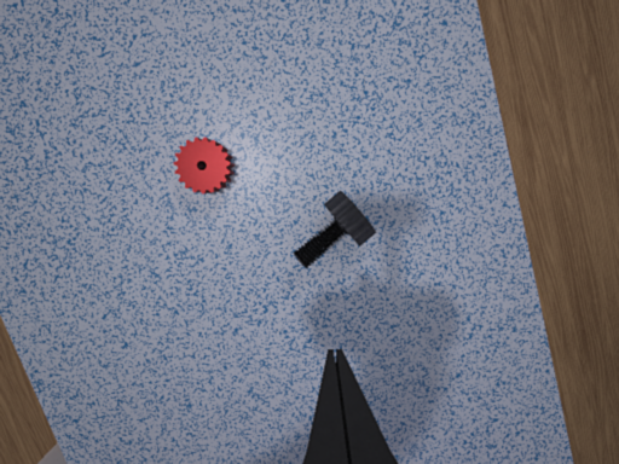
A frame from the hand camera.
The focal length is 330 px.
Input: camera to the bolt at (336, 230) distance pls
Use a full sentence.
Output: Relative to the camera, the bolt at (336, 230) sits at a depth of 11.0 inches.
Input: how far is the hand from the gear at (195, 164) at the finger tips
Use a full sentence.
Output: The gap from the gripper tips to the gear at (195, 164) is around 8.3 inches.
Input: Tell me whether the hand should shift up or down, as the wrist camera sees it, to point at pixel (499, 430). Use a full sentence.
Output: In my own camera frame, to point at pixel (499, 430) I have to go down.
